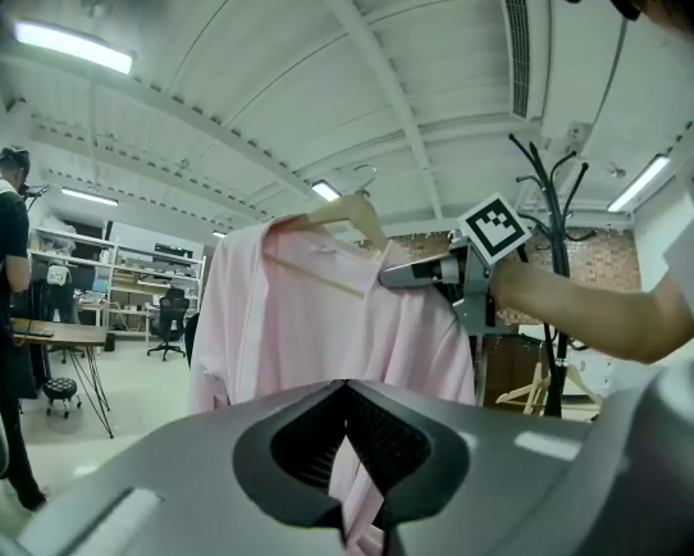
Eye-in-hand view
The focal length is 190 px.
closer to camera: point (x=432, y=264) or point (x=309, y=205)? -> point (x=432, y=264)
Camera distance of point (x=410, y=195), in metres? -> 2.87
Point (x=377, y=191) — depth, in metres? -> 2.88
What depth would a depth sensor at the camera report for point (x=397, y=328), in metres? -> 0.24
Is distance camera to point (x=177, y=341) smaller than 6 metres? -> yep
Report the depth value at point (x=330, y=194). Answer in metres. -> 2.29
